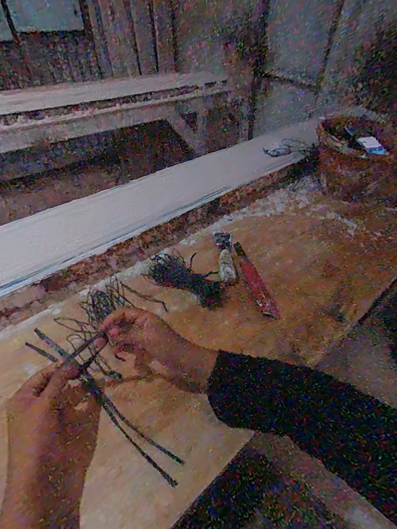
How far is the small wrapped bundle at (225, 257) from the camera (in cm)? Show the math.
Edges: (221, 231), (229, 283)
Real size across the view ≈ 11.8 cm
Apparent size = √((229 - 221)² + (283 - 231)²) = 53 px
Focal length ≈ 280 px
Distance from the camera = focal length × real size / apparent size = 280 × 11.8 / 53 = 62.3 cm
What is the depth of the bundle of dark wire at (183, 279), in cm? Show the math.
Edges: (151, 258), (222, 292)
Real size across the view ≈ 15.5 cm
Apparent size = √((222 - 151)² + (292 - 258)²) = 79 px
Distance from the camera = focal length × real size / apparent size = 280 × 15.5 / 79 = 54.9 cm
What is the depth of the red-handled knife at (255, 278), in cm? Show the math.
Edges: (233, 243), (274, 319)
Real size across the view ≈ 17.4 cm
Apparent size = √((274 - 233)² + (319 - 243)²) = 86 px
Distance from the camera = focal length × real size / apparent size = 280 × 17.4 / 86 = 56.7 cm
